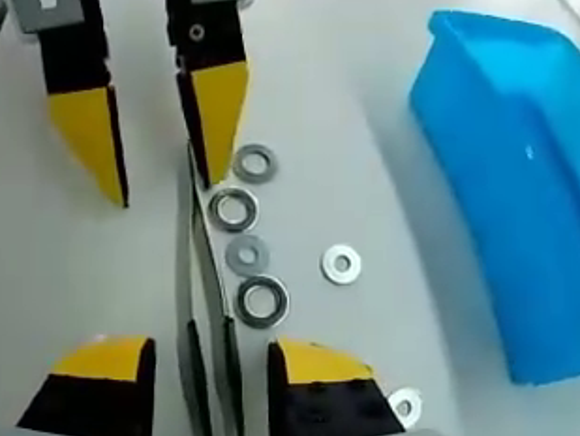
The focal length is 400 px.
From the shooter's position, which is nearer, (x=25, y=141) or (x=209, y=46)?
(x=209, y=46)

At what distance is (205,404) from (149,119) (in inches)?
4.76

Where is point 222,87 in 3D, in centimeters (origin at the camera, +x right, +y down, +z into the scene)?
(-2.2, -4.4, 12.9)

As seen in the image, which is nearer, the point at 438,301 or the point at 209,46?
the point at 209,46

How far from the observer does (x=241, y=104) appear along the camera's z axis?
13.4cm

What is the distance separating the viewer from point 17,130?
14.8 cm

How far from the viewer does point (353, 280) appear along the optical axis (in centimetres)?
14.9

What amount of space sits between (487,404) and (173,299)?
0.131m

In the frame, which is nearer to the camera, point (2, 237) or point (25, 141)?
point (2, 237)

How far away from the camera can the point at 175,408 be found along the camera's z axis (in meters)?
0.116

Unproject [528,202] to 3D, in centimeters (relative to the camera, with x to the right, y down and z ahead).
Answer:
(9.0, -0.3, 13.0)

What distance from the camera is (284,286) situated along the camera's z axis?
0.142 metres

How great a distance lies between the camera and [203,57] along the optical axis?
0.400 feet

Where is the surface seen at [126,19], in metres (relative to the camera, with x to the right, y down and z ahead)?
(-0.091, -0.113, 0.193)

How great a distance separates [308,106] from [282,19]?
0.231 feet

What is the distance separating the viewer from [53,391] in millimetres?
74

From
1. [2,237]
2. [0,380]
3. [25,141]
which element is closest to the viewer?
[0,380]

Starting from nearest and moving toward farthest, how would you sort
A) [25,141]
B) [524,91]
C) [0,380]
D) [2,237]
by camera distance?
[0,380]
[2,237]
[25,141]
[524,91]

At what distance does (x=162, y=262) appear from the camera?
0.137 meters

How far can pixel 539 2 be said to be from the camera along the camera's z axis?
0.324m

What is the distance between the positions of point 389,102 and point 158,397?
0.170 meters

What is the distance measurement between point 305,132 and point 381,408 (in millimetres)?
129

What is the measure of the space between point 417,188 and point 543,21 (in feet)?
0.959
